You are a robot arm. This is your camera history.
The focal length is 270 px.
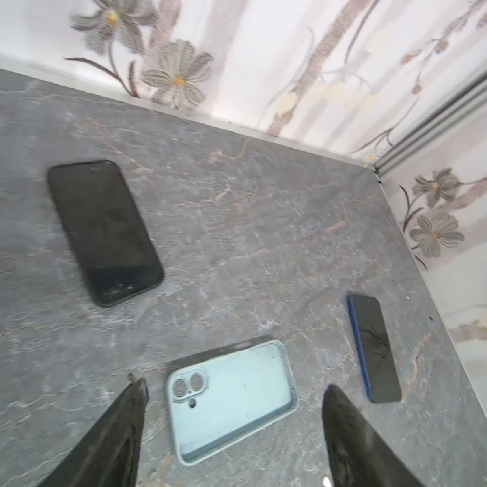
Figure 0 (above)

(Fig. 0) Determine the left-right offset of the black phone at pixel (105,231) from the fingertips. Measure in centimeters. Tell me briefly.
Estimate: 13.2 cm left.
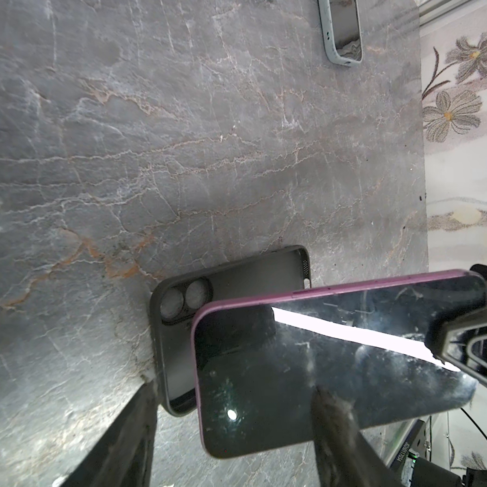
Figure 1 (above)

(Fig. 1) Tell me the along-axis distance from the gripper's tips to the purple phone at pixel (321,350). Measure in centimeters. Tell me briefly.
3.0 cm along the approach axis.
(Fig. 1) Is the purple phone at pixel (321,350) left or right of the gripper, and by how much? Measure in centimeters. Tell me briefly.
Roughly 4.2 cm right.
